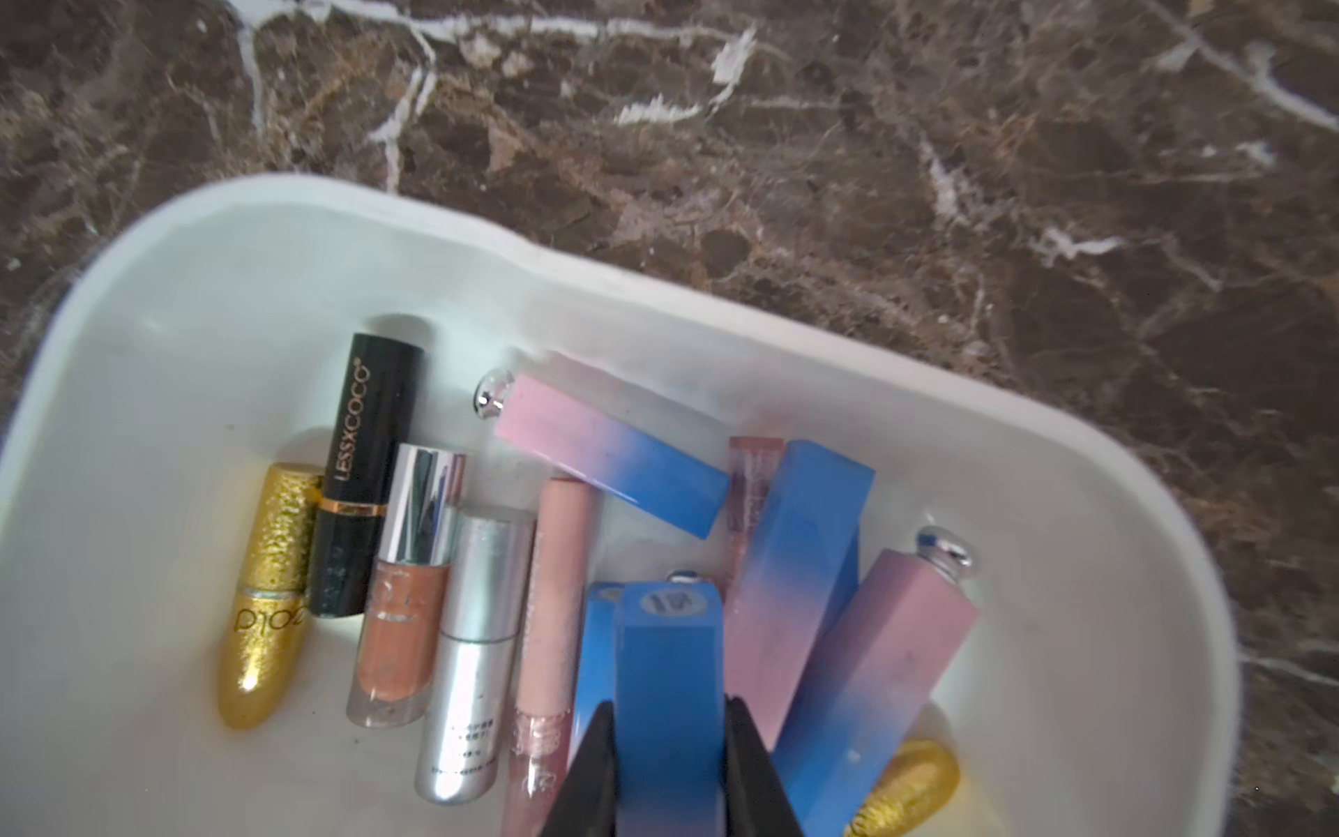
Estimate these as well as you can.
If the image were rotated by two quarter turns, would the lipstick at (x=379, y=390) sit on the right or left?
right
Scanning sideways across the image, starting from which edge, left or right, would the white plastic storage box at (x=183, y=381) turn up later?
right
